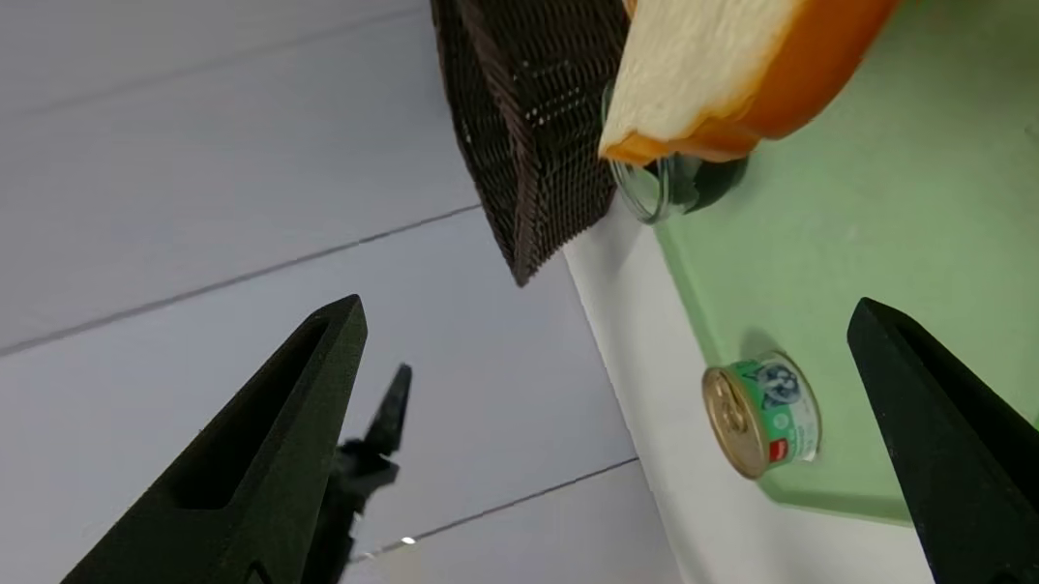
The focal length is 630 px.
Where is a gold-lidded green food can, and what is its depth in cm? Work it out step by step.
Position in the image: (761, 408)
Opposite edges: (745, 360), (780, 464)
Span in pixels = sqrt((780 - 745)**2 + (464 - 360)**2) = 110 px
True span ~ 5.7 cm
Distance = focal length * true span / span in pixels = 630 * 5.7 / 110 = 32.6 cm
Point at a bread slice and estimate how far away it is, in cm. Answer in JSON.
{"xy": [740, 62], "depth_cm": 13.7}
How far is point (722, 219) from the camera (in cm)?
35.9
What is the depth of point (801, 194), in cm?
27.6
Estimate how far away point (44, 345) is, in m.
0.816
